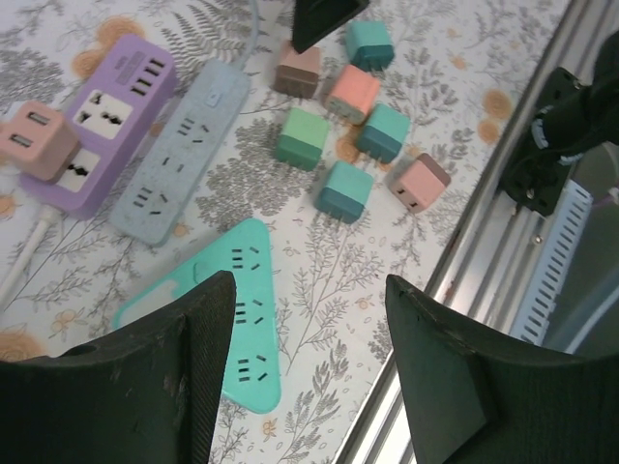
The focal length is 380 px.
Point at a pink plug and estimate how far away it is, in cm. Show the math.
Pixel: (37, 140)
Edge pixels: (17, 166), (60, 114)
Apparent size = sqrt((60 - 17)^2 + (166 - 114)^2) = 67 px
Physical size: about 4.4 cm
Depth = focal length * physical size / apparent size = 380 * 4.4 / 67 = 25.0 cm
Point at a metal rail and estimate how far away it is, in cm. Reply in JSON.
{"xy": [503, 251], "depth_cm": 40.2}
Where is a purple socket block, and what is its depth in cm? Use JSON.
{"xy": [108, 118], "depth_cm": 30.2}
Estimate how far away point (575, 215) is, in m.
0.437
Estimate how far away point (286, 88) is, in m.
0.369
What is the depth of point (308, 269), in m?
0.345
